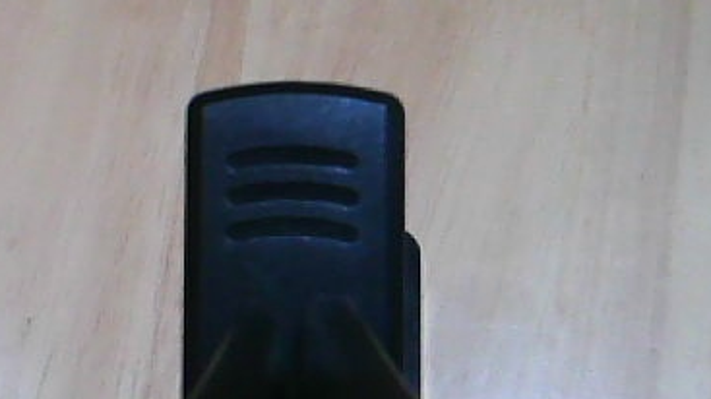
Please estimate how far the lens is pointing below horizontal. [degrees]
69
